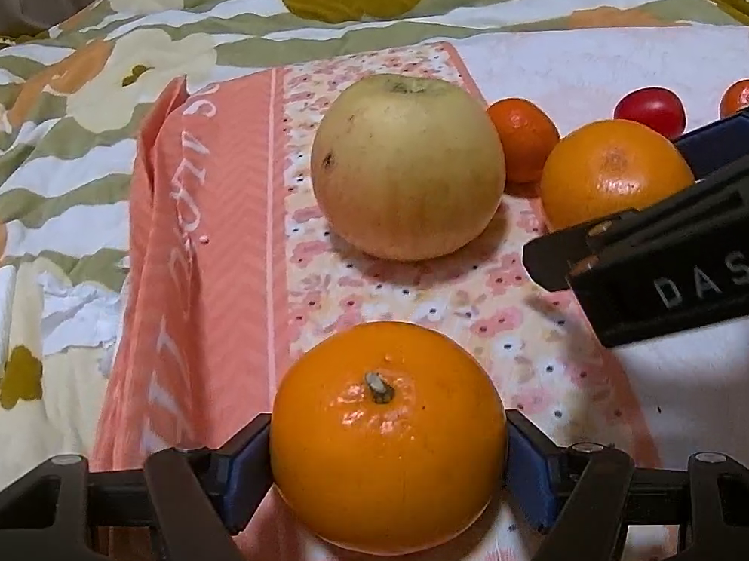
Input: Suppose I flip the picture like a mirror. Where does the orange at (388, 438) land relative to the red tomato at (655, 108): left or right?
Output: Right.
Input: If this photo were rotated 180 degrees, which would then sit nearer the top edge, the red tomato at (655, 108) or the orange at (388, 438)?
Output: The orange.
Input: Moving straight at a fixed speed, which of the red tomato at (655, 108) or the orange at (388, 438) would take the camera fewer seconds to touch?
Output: The orange.
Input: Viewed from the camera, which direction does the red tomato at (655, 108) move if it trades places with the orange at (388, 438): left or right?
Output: Left.
